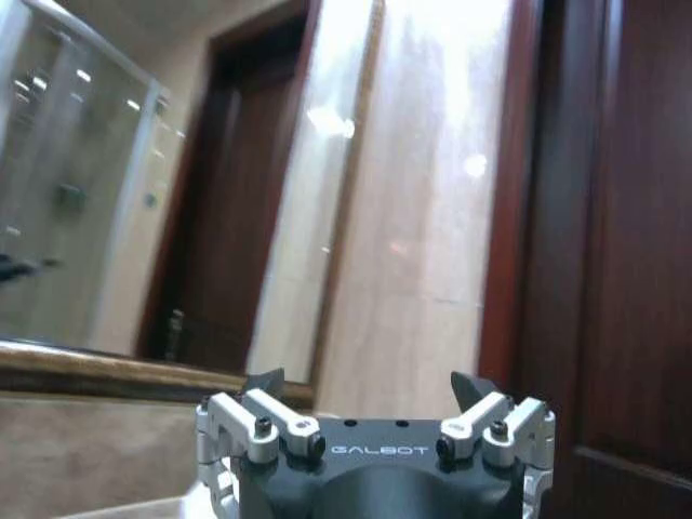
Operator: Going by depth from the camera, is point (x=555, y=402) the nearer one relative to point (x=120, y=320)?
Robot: Yes.
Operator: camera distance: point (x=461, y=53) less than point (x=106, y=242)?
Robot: Yes.
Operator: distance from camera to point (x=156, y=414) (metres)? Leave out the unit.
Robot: 0.581
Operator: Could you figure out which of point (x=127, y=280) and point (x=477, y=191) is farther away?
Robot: point (x=127, y=280)
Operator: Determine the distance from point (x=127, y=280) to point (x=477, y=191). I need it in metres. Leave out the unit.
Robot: 1.708
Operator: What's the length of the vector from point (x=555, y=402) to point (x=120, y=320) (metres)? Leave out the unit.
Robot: 1.765
